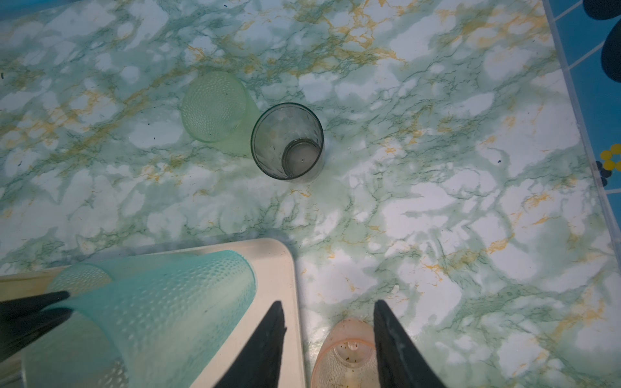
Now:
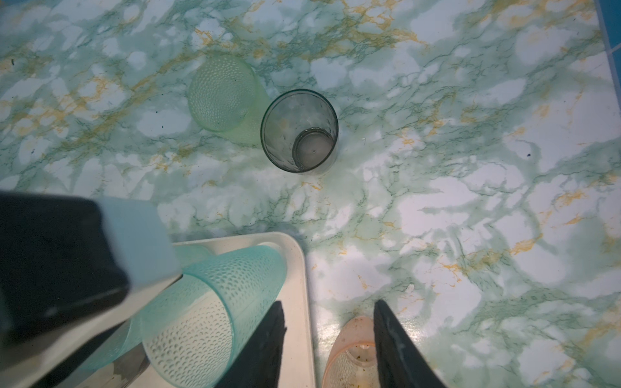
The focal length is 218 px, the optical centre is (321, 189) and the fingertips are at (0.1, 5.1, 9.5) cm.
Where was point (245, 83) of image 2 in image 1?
[236, 97]
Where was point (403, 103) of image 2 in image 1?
[385, 115]
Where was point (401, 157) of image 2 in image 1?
[385, 165]
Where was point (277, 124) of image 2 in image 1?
[267, 135]
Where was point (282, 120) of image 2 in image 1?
[272, 131]
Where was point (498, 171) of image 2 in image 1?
[473, 176]
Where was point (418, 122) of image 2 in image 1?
[399, 132]
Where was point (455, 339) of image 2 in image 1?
[439, 336]
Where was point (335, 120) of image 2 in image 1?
[321, 131]
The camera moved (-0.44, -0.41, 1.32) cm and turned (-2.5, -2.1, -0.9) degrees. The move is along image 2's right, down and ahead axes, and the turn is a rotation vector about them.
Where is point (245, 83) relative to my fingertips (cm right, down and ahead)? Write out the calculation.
In image 1: (236, 97)
Lens distortion: small
With the camera's turn undone = (236, 97) rotated by (2.5, 2.1, 0.9) degrees = (245, 86)
Parallax in y = 86 - 83 = 3 px, too small to triangulate
Estimated depth ≈ 21.3 cm
Right of the camera ≈ -7.5 cm
Down from the camera ≈ -9.7 cm
From the fingertips = (right, down, depth) - fingertips = (-7.5, -9.7, 21.3) - (0.1, 5.1, 9.5) = (-7.6, -14.8, 11.8) cm
Would closing now pinch that exact spot? no
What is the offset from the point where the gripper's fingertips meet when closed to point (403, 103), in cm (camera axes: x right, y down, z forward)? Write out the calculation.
In image 1: (385, 115)
Lens distortion: small
With the camera's turn undone = (385, 115) rotated by (2.5, 2.1, 0.9) degrees = (396, 104)
Parallax in x = 396 - 403 = -7 px, too small to triangulate
Estimated depth ≈ 26.7 cm
Right of the camera ≈ 9.9 cm
Down from the camera ≈ -9.8 cm
From the fingertips = (right, down, depth) - fingertips = (9.9, -9.8, 26.7) - (0.1, 5.1, 9.5) = (9.8, -14.9, 17.2) cm
Would closing now pinch that exact spot? no
